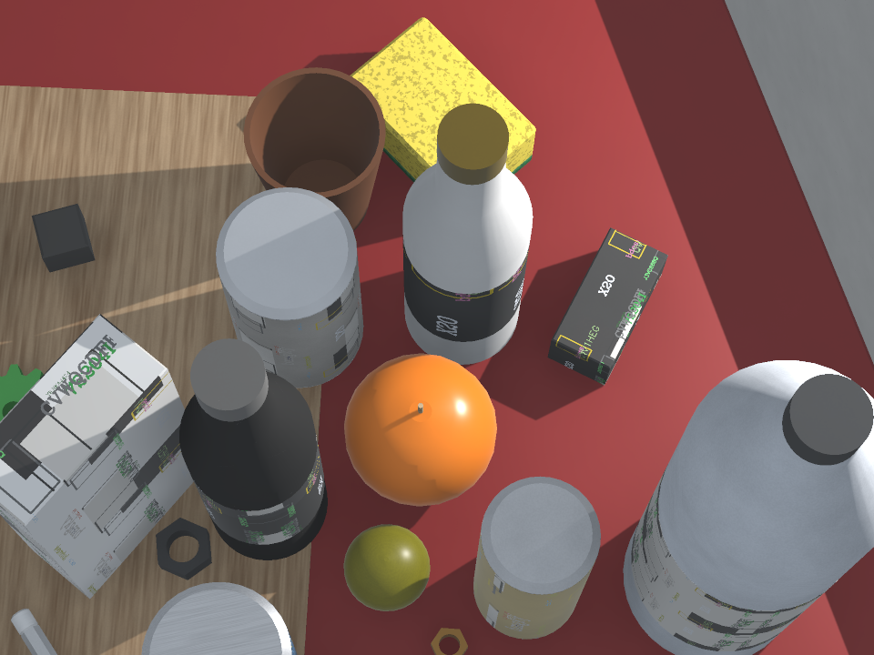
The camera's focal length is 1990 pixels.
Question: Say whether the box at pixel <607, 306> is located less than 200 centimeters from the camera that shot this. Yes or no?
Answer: Yes

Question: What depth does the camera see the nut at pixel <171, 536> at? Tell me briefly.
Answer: The depth is 99.9 centimeters.

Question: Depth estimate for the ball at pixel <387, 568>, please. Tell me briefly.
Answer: 96.4 centimeters from the camera.

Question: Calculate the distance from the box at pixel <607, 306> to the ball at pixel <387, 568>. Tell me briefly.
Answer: Close to 17.7 centimeters.

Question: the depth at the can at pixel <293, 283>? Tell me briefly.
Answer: Somewhere near 92.3 centimeters.

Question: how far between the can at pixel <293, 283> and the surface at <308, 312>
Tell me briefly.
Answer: That's roughly 1.5 centimeters.

